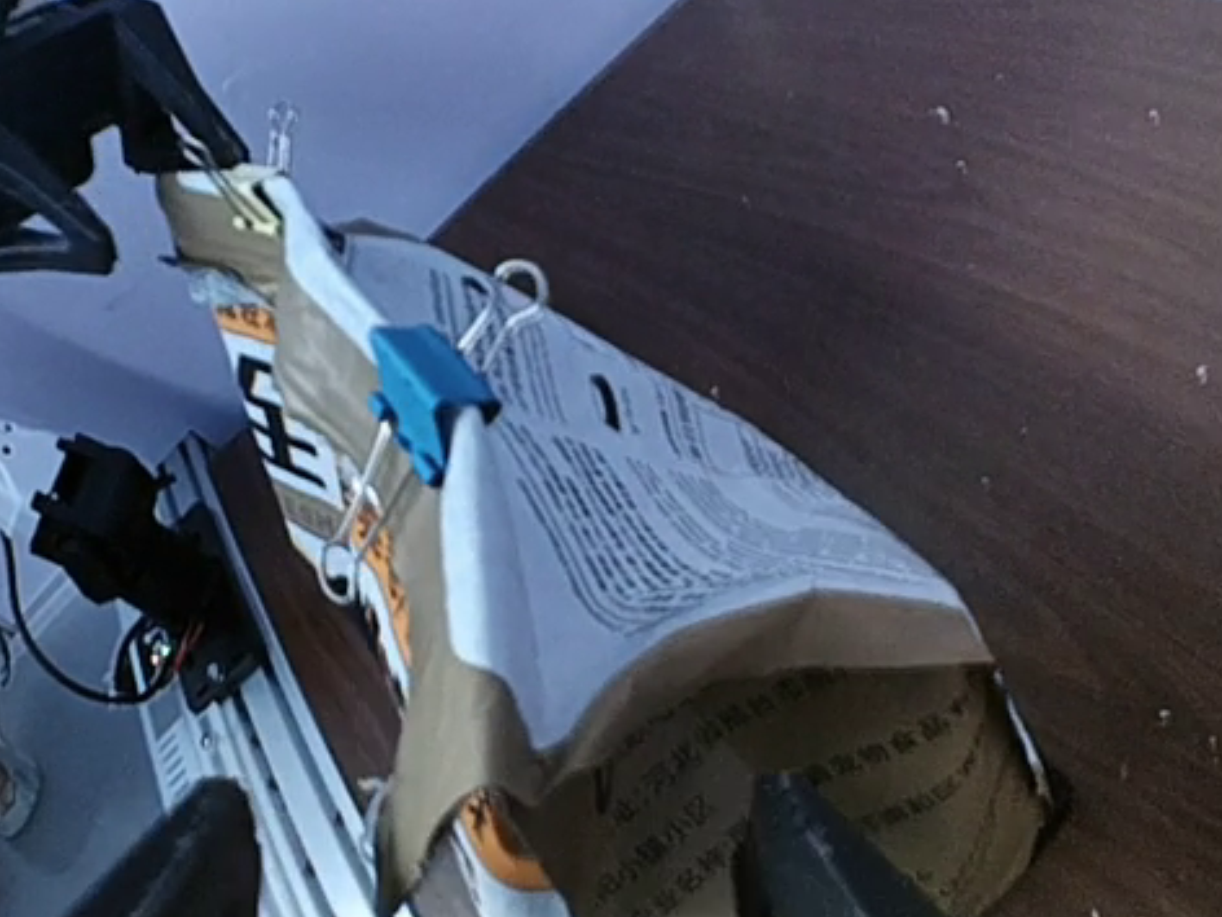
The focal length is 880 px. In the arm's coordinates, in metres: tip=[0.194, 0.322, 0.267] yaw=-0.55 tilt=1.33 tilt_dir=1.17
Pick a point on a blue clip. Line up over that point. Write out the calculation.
Blue clip: pixel (428, 384)
Going straight down, the gripper lands at: (498, 825)
Offset right in the image ≈ -0.001 m
Offset up in the image ≈ 0.063 m
Image right, in the arm's axes = (cos(yaw), sin(yaw)) = (cos(-0.55), sin(-0.55)) = (0.853, -0.523)
Image up, in the arm's axes = (-sin(yaw), cos(yaw)) = (0.523, 0.853)
Move = offset right × image right + offset up × image up = -0.001 × (0.853, -0.523) + 0.063 × (0.523, 0.853) = (0.032, 0.054) m
Goal = tip + move = (0.194, 0.322) + (0.032, 0.054) = (0.226, 0.376) m
Length of the move = √(0.032² + 0.054²) = 0.063 m
Already lined up (within 0.02 m)? 0.063 ≥ 0.02, so no
